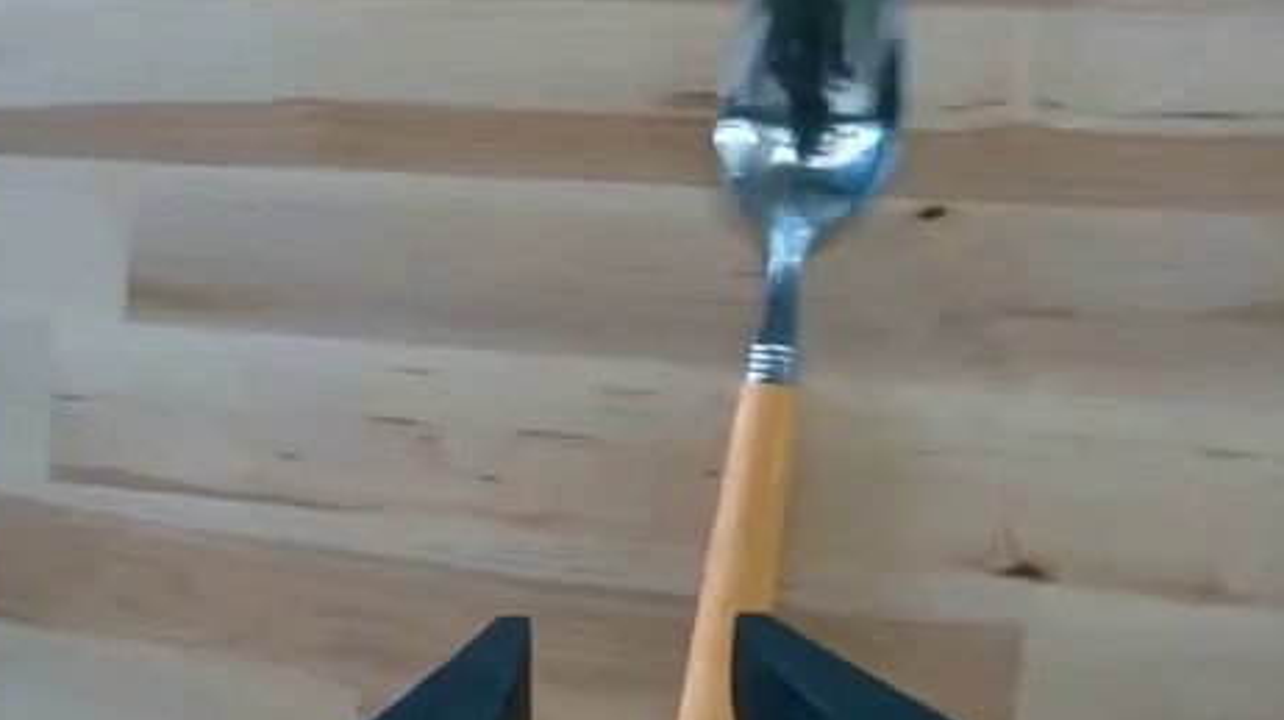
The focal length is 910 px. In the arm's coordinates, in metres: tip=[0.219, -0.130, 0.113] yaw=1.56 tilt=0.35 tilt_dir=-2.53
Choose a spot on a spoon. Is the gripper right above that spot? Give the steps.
Spoon: at (762, 468)
Where the gripper would land: (701, 528)
Gap right in the image ≈ 0.015 m
Gap up in the image ≈ 0.015 m
Image right, in the arm's axes = (cos(yaw), sin(yaw)) = (cos(1.56), sin(1.56)) = (0.011, 1.000)
Image up, in the arm's axes = (-sin(yaw), cos(yaw)) = (-1.000, 0.011)
Move = gap right × image right + gap up × image up = 0.015 × (0.011, 1.000) + 0.015 × (-1.000, 0.011) = (-0.015, 0.015) m
Goal = tip + move = (0.219, -0.130) + (-0.015, 0.015) = (0.204, -0.115) m
Length of the move = √((-0.015)² + 0.015²) = 0.021 m
Lined up (within 0.02 m)? 0.021 ≥ 0.02, so no
